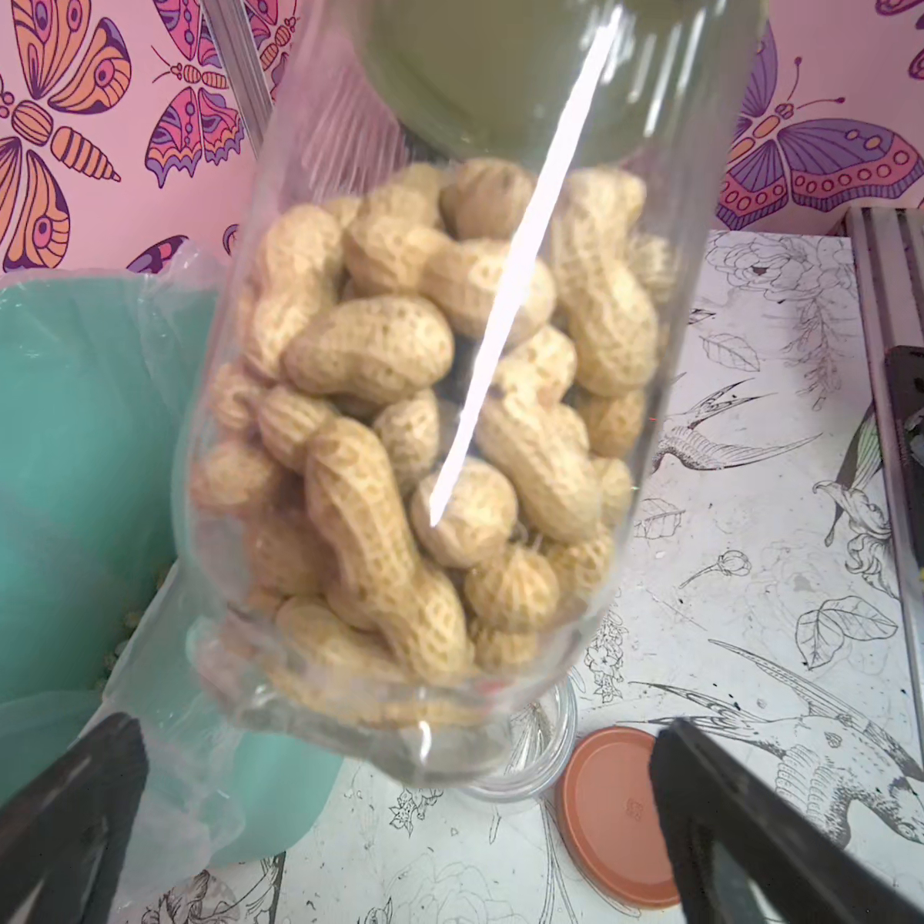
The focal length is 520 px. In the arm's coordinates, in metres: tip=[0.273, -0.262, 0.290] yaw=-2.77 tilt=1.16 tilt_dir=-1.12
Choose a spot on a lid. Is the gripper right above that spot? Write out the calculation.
Lid: pixel (606, 800)
Where the gripper would land: (487, 852)
Offset right in the picture ≈ 0.072 m
Offset up in the picture ≈ 0.021 m
Picture right, in the arm's axes = (cos(yaw), sin(yaw)) = (cos(-2.77), sin(-2.77)) = (-0.932, -0.363)
Picture up, in the arm's axes = (-sin(yaw), cos(yaw)) = (0.363, -0.932)
Move = offset right * picture right + offset up * picture up = 0.072 * (-0.932, -0.363) + 0.021 * (0.363, -0.932) = (-0.059, -0.046) m
Target = tip + move = (0.273, -0.262) + (-0.059, -0.046) = (0.214, -0.308) m
Distance to move = sqrt((-0.059)^2 + (-0.046)^2) = 0.075 m
Lined up (within 0.02 m)? 0.075 >= 0.02, so no
